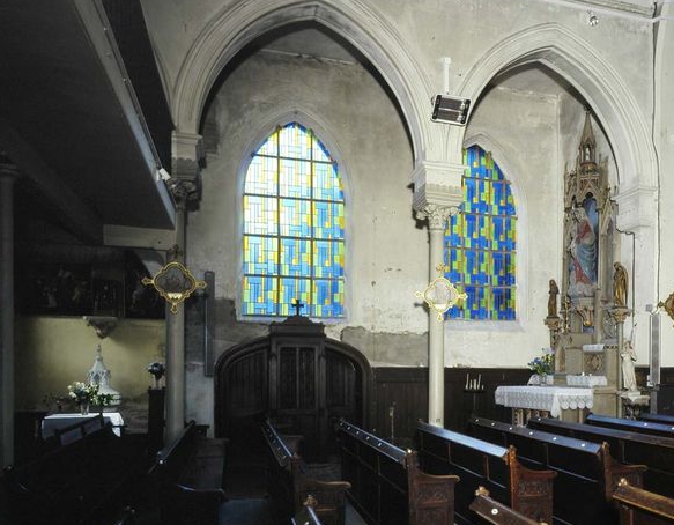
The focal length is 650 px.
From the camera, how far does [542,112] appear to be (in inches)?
531

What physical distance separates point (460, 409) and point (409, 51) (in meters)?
6.45

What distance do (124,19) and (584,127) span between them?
9671 millimetres

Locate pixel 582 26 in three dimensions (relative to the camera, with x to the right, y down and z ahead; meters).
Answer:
(4.13, -3.99, 10.88)

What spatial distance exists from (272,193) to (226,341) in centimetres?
285

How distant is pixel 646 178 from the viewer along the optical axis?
1087cm

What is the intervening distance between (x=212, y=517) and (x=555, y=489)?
312cm

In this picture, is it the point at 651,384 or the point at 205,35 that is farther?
the point at 651,384

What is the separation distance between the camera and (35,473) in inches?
184

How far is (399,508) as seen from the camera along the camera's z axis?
5.12 meters

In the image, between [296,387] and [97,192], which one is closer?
[97,192]

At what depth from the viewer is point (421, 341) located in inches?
473

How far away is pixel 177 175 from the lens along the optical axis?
864cm

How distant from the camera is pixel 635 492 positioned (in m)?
3.73

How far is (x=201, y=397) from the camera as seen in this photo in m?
10.6

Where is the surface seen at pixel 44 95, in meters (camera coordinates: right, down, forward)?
(-1.87, -1.07, 4.13)

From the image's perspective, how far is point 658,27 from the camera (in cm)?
1114

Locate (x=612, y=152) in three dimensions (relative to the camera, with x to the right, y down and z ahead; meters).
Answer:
(5.00, -2.01, 11.78)

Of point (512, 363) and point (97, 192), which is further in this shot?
point (512, 363)

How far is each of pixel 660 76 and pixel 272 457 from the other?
951 cm

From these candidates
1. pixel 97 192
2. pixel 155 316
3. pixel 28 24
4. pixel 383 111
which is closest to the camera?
pixel 28 24

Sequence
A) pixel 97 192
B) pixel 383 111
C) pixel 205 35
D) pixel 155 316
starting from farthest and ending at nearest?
pixel 383 111 > pixel 155 316 > pixel 205 35 > pixel 97 192

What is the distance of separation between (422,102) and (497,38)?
1760mm
